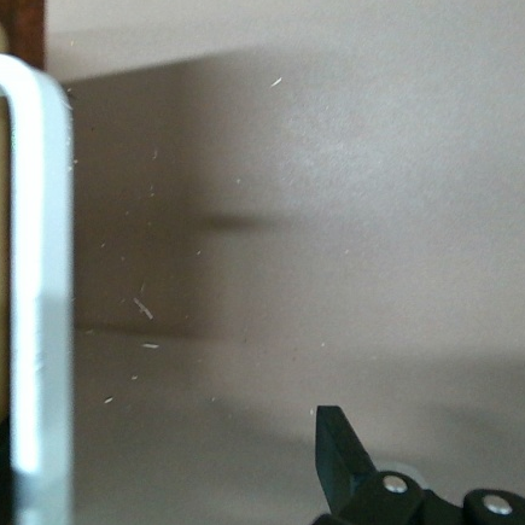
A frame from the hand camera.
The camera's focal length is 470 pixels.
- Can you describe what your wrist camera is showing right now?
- A plain greyish-beige surface with shadows and pale specks fills the view, with a blurry pale bar with a rounded corner along the left edge and a black part with silver screws at the lower right.
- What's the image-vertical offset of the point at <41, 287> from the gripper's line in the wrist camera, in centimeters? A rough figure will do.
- 6 centimetres up.
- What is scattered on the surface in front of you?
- Small pale specks and slivers
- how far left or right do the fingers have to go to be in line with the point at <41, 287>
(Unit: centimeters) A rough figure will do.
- 3 centimetres left.
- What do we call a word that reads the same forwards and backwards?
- A word that reads the same in both directions is called a palindrome.
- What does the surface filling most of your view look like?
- A plain, smooth greyish-beige surface
